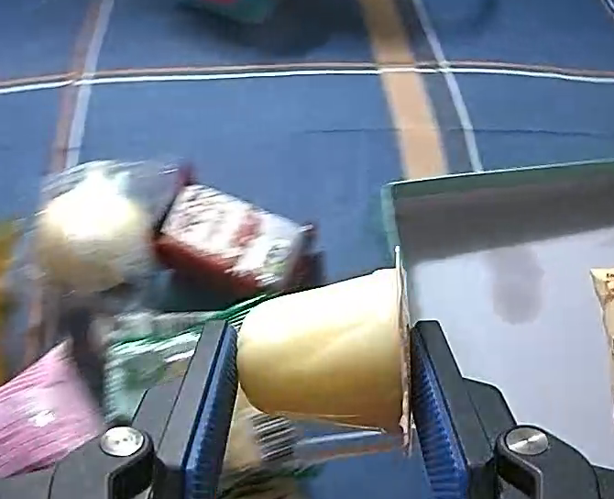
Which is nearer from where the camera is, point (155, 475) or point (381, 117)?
point (155, 475)

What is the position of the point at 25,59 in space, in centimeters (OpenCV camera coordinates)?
(-19.6, -12.7, 33.8)

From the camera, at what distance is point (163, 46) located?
0.35m

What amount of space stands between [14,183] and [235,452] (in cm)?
20.2

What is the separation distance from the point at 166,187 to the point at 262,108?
0.09 metres

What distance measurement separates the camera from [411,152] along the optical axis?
32.1cm

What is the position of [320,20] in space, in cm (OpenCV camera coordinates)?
(0.9, -16.0, 37.4)

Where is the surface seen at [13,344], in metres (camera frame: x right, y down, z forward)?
(-0.145, 0.050, 0.251)

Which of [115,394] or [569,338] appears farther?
[569,338]

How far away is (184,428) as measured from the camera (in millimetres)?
84

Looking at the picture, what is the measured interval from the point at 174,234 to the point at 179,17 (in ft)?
0.62

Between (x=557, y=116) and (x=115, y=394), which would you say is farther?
(x=557, y=116)

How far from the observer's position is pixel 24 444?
0.17 m

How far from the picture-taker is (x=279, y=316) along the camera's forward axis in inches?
4.69

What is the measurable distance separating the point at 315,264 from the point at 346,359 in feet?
0.58

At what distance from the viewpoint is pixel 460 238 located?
29.6cm

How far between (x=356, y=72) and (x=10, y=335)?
0.26m

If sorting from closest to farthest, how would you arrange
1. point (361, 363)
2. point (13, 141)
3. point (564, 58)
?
1. point (361, 363)
2. point (13, 141)
3. point (564, 58)

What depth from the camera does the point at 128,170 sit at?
257 mm

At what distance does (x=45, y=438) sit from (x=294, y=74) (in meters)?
0.26

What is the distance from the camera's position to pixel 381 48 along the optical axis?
1.194ft

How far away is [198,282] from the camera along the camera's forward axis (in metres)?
0.28

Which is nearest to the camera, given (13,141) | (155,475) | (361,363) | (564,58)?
(155,475)
